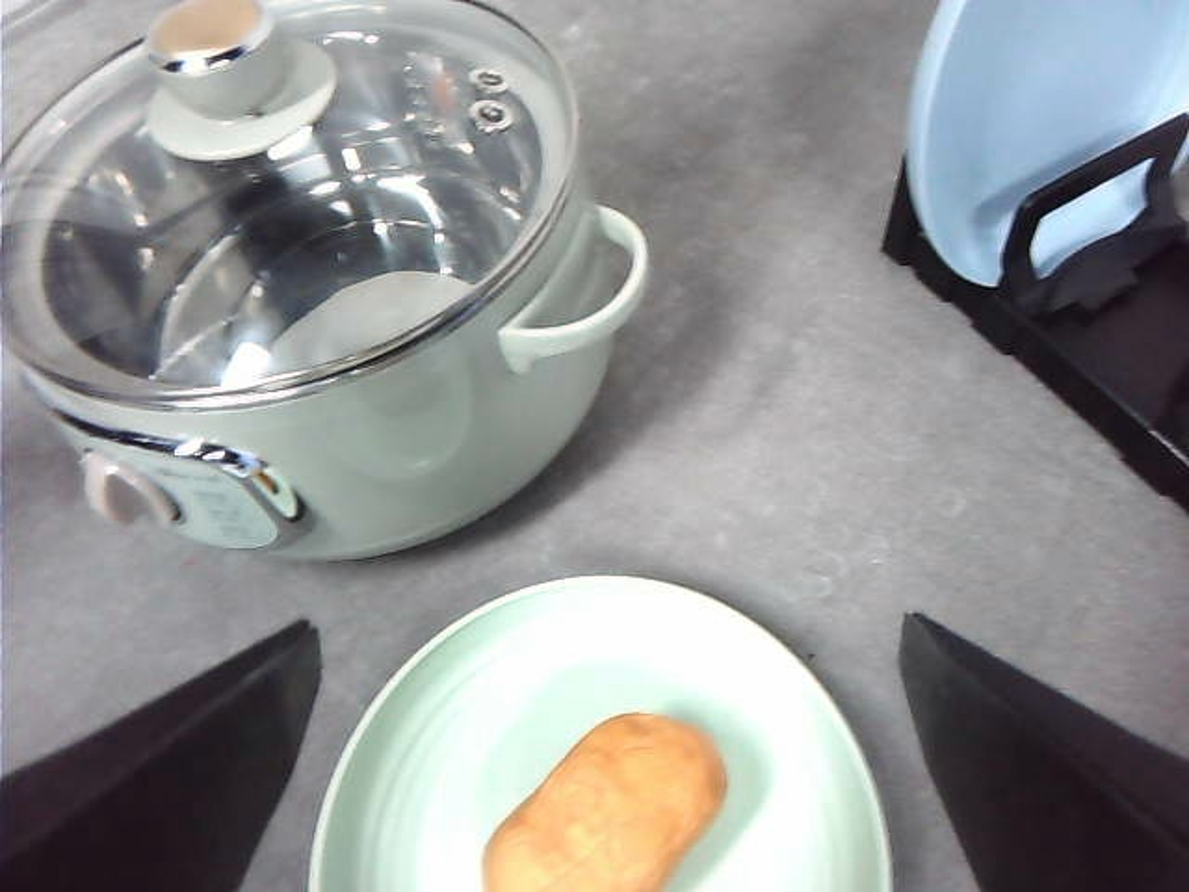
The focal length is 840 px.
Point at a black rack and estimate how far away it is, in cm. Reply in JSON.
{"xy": [1115, 355], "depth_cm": 40.7}
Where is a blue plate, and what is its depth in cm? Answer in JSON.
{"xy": [1041, 95], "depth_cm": 39.3}
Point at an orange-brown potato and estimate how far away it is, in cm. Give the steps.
Position in the image: (604, 809)
Edge pixels: (524, 802), (721, 802)
Size in pixels = 721 - 524 = 197 px
True size ≈ 6.6 cm
Distance = focal length × true size / size in pixels = 840 × 6.6 / 197 = 28.1 cm
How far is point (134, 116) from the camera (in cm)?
38.3
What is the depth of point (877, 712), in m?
0.332
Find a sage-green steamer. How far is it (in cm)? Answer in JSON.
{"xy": [430, 437], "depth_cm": 31.4}
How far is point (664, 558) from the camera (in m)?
0.378
